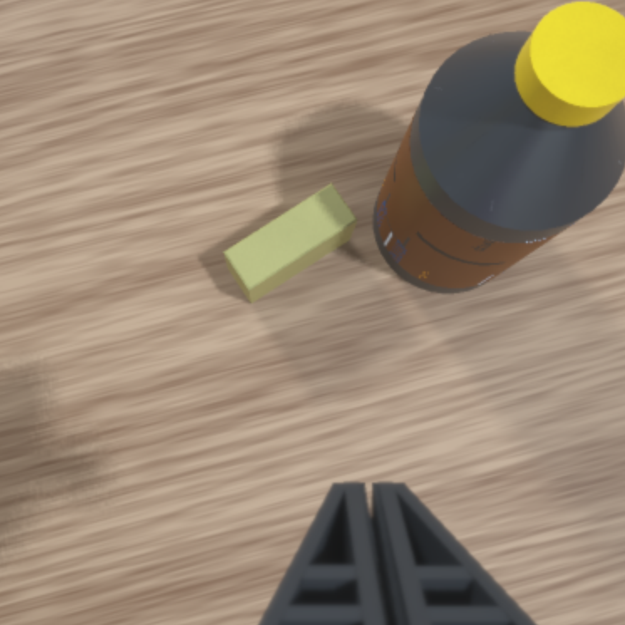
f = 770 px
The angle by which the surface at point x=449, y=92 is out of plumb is 33 degrees.
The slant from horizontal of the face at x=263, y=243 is 0 degrees.
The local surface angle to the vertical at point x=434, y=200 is 0 degrees.
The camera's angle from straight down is 9 degrees.
